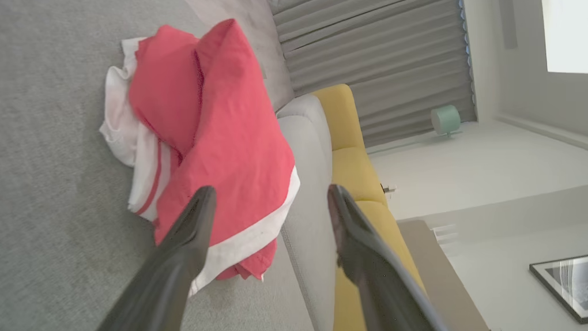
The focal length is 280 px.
Is the distance from the camera to the spot at pixel (x=469, y=274) smaller than the distance from the camera to the spot at pixel (x=526, y=167)? yes
Distance from camera: which is greater, the spot at pixel (x=455, y=12) or the spot at pixel (x=575, y=118)? the spot at pixel (x=455, y=12)
Depth to the spot at pixel (x=508, y=49), please. In m, please. around 3.06 meters
Work out how far the spot at pixel (x=425, y=119) is from the camera's viewpoint. In m, please. around 3.66 meters
What depth does the camera see the spot at pixel (x=477, y=154) at (m)? around 2.67 meters
